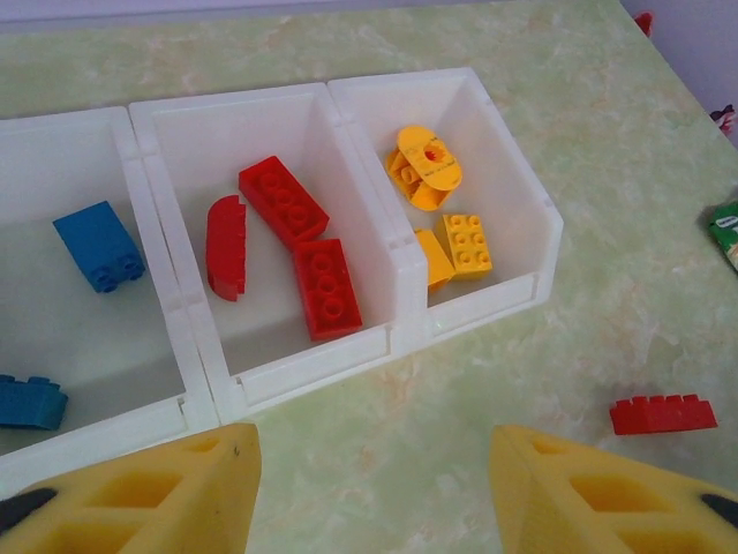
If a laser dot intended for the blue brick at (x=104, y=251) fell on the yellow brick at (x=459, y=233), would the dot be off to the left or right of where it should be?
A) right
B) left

A

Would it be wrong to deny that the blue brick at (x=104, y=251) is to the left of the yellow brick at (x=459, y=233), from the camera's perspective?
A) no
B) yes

B

